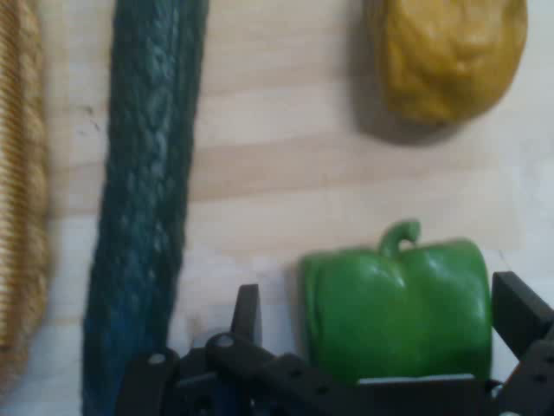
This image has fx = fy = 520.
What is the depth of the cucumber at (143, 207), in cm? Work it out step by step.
Real size ≈ 3.3 cm
Endpoints: (101, 203), (186, 212)
Size in the image = √((186 - 101)² + (212 - 203)²) = 85 px
Distance from the camera = focal length × real size / size in the image = 520 × 3.3 / 85 = 20.2 cm
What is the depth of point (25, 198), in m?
0.21
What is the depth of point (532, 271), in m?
0.22
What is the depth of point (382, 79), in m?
0.20
